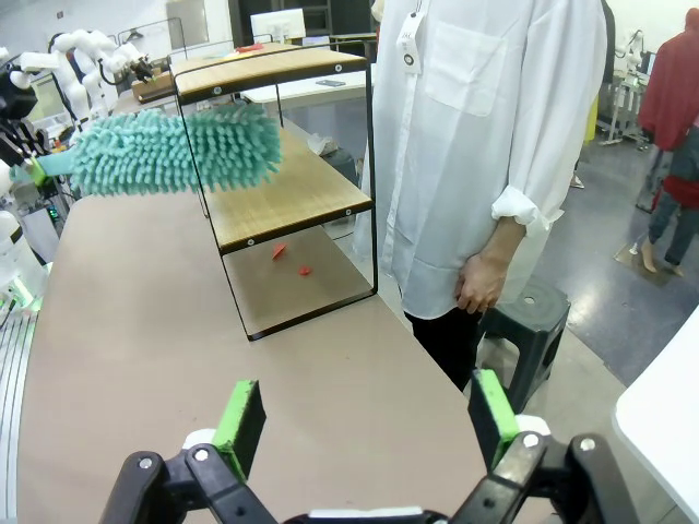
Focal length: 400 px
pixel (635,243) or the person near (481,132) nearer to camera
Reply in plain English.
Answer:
The person near (481,132).
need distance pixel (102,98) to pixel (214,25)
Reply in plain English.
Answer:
~13.1ft
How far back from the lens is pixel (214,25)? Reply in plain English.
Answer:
17.6ft.
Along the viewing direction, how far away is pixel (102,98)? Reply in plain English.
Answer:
Estimated at 8.0ft.
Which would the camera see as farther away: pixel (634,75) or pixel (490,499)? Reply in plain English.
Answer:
Pixel (634,75) is further.
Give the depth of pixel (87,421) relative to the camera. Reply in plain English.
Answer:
1.4ft or so.
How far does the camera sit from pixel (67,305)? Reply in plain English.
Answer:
About 2.0ft.
